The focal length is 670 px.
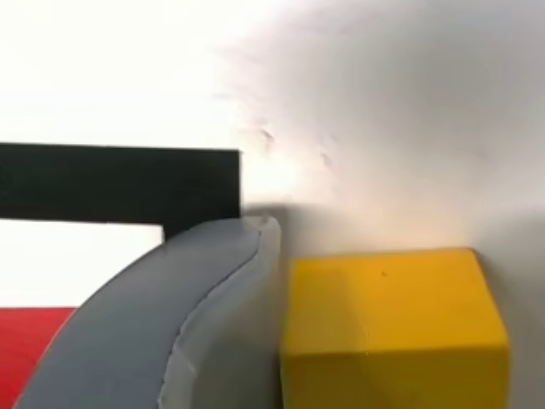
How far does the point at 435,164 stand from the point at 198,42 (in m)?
0.054

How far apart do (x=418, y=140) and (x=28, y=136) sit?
8.2 centimetres

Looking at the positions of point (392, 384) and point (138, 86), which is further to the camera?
point (138, 86)

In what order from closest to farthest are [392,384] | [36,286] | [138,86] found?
[392,384], [138,86], [36,286]

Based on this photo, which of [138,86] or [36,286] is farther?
[36,286]

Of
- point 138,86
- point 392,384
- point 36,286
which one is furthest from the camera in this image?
point 36,286

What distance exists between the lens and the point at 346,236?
14.8cm

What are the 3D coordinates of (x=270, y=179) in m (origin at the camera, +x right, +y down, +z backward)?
(0.000, -0.005, -0.145)

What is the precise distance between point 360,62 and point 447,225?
4.0 cm

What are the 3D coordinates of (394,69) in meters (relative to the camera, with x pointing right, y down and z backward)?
(0.024, -0.026, -0.134)

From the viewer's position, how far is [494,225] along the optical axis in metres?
0.145

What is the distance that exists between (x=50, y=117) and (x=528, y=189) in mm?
101

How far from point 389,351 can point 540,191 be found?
5.1 cm

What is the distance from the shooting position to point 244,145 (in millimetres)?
143

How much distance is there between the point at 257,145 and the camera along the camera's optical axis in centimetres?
14.3

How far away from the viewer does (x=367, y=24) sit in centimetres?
13.2

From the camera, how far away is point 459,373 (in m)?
0.117

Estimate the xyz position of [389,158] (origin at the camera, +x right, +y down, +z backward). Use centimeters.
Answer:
(2.4, -0.9, -14.1)

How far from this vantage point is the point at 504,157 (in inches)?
5.47

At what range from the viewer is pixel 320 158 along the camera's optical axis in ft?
0.468

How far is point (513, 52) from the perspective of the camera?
131 millimetres

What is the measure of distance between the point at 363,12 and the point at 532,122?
0.131 feet
